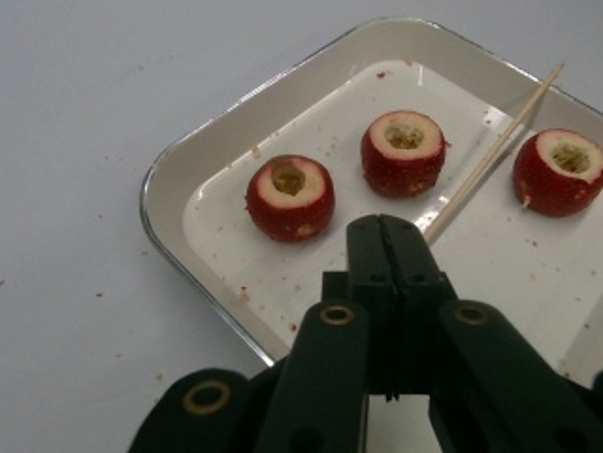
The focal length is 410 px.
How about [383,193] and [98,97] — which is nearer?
[383,193]

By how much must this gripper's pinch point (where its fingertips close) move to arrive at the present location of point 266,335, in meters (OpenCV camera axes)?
(-0.029, 0.024, 0.010)

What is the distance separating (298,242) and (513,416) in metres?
0.099

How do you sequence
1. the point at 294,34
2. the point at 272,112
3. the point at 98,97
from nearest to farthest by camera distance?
the point at 272,112 < the point at 98,97 < the point at 294,34

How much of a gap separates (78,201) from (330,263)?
0.314 feet

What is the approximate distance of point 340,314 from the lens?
71 millimetres

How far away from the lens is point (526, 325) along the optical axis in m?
0.123

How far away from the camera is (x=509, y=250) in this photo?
13.7 centimetres

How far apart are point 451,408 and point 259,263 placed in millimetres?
83

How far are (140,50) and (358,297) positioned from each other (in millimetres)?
179

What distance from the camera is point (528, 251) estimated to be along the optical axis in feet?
0.447

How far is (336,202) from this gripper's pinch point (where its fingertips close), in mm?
40

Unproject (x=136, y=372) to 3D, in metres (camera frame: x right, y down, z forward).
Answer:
(-0.048, 0.043, 0.124)

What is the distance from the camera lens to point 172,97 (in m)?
0.182

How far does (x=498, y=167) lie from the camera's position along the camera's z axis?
15.6cm

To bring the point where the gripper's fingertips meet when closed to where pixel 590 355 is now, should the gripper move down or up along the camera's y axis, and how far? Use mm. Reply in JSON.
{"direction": "down", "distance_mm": 32}

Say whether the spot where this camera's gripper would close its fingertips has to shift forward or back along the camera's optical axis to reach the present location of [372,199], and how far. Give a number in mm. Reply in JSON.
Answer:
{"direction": "forward", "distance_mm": 37}

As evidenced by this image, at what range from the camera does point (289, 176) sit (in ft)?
0.453

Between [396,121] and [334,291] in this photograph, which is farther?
[396,121]

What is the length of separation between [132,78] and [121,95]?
11mm

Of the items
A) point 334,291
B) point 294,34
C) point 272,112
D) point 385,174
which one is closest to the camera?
point 334,291

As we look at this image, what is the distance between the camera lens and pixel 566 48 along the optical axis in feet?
0.650

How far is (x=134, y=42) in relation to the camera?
7.96 inches

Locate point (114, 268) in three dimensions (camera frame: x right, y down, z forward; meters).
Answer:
(-0.062, 0.014, 0.141)

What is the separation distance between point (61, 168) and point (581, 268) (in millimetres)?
194

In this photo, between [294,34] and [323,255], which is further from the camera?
[294,34]

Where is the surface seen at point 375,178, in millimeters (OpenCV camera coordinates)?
(26, -17, 139)
